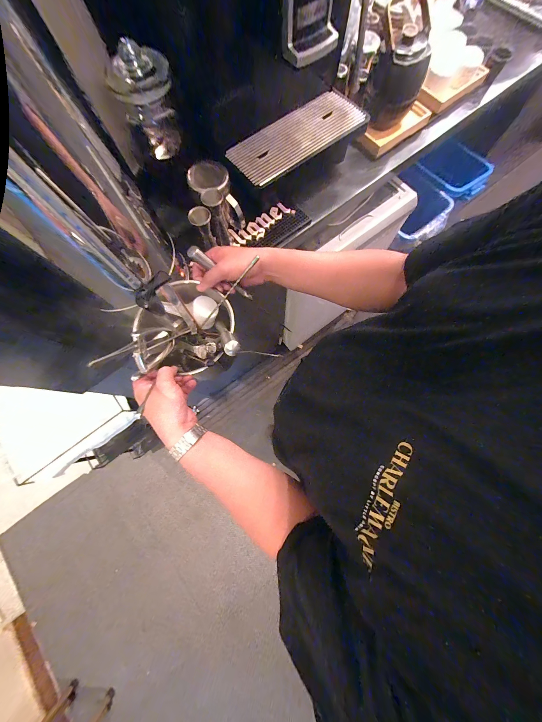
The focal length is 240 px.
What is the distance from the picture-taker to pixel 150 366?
38.6cm

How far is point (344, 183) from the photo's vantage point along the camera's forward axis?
2.103ft

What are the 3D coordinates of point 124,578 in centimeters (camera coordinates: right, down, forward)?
(-75.2, 111.2, 121.9)

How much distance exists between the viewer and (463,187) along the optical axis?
1.019 meters

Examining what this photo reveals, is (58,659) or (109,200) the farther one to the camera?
(58,659)

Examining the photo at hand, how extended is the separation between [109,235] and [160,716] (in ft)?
6.587

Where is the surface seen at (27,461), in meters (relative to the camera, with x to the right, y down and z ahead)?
(-0.681, 0.282, 0.666)

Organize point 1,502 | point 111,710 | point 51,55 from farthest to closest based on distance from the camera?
point 1,502
point 111,710
point 51,55

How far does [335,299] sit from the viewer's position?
43.1 cm

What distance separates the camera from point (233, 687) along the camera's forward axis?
114.3 cm

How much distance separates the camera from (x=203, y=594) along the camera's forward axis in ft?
3.914

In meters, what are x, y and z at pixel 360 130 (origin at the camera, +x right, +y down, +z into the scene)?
(0.230, -0.590, 0.610)

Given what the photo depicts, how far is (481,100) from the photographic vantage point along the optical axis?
0.697 m

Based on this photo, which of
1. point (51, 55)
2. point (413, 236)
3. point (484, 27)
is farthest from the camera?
point (413, 236)

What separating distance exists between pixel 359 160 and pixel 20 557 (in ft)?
7.376

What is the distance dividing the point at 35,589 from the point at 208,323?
5.769ft

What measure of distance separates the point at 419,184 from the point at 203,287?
3.599ft

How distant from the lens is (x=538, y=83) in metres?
0.809

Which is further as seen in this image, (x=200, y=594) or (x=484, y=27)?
(x=200, y=594)

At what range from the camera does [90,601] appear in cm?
119.6

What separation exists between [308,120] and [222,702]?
7.410 feet

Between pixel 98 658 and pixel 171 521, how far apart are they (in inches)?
26.27

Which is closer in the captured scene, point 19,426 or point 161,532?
point 19,426
